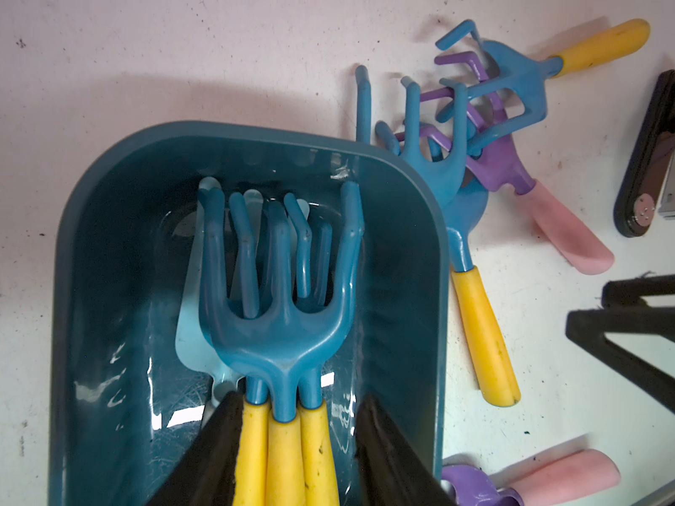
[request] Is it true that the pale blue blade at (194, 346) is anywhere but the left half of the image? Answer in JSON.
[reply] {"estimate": "no"}
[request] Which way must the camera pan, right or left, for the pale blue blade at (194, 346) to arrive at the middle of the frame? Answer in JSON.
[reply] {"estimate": "left"}
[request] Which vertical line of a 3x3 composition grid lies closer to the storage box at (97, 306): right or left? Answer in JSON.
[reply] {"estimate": "left"}
